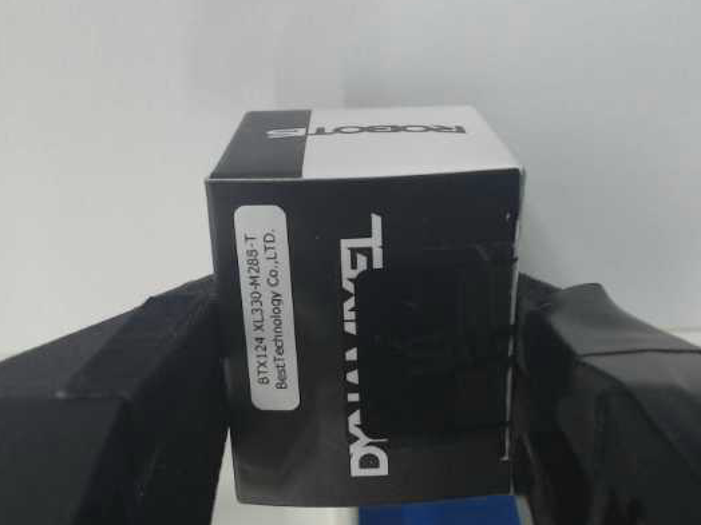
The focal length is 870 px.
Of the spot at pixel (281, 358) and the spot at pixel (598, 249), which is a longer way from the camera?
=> spot at pixel (598, 249)
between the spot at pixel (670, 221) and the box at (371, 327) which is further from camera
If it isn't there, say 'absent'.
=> spot at pixel (670, 221)
